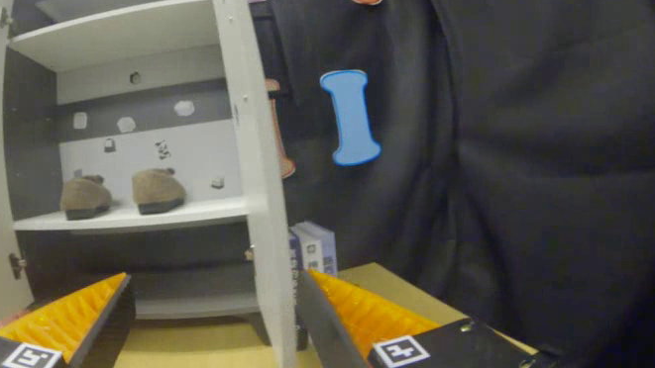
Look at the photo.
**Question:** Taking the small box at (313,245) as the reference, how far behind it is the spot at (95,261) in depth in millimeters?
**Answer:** 96 millimeters

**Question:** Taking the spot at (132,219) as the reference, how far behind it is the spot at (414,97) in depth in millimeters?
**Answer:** 511 millimeters

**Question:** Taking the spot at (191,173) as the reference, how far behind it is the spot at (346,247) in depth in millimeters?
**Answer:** 242 millimeters

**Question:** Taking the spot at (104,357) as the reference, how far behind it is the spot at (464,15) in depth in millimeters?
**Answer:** 812 millimeters

